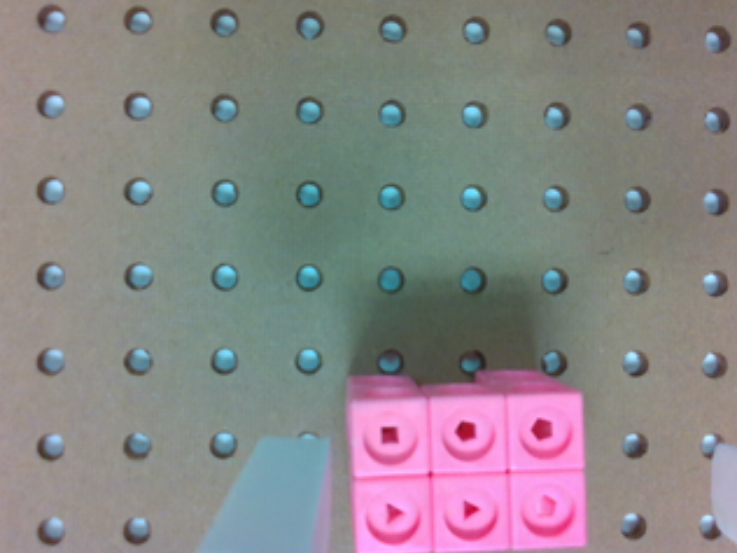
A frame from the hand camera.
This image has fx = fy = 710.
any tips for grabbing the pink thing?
grip its opposite sides gently
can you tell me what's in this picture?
a cluster of pink plastic cubes with shaped holes sits between two pale gripper fingers, over a tan board with rows of round holes.
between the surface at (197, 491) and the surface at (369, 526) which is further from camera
The surface at (197, 491).
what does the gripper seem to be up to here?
picking up or placing joined cubes
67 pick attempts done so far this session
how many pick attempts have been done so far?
67 pick attempts
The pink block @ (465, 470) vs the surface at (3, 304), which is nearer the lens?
The pink block @ (465, 470).
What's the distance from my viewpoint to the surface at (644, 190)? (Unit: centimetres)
About 22.4 cm.
